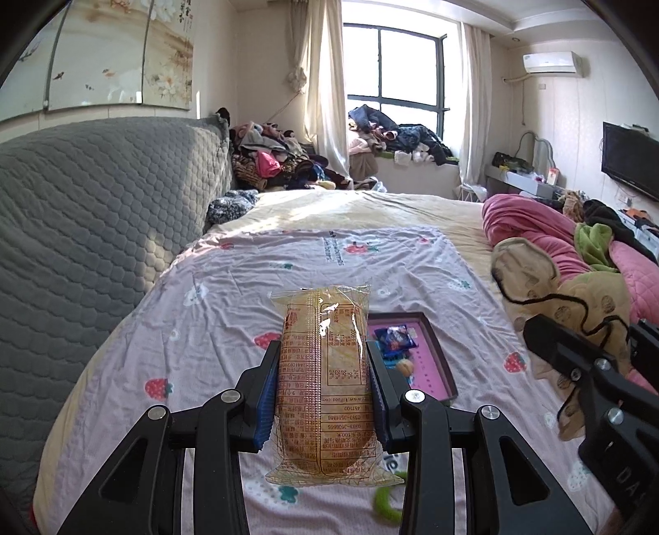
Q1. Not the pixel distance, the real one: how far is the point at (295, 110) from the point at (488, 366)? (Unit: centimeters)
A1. Around 263.1 cm, point to point.

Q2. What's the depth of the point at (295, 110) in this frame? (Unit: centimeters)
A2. About 213.2 cm.

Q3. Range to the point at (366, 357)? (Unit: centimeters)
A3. Close to 10.4 cm.

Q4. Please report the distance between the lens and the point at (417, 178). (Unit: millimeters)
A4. 2644 mm or so.

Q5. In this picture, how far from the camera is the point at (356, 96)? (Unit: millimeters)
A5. The camera is 2660 mm from the point at (356, 96).

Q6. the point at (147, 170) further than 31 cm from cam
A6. yes

